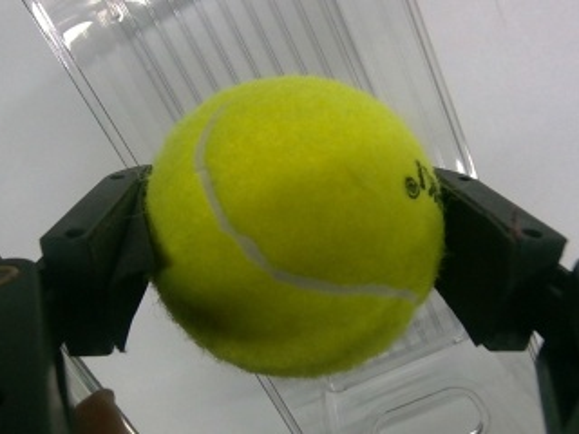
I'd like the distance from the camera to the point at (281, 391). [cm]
24 cm.
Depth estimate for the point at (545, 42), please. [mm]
189 mm.
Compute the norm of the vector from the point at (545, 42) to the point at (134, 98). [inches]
8 in.
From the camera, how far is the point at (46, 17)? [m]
0.17 m.
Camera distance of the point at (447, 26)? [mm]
184 mm.
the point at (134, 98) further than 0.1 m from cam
Yes.
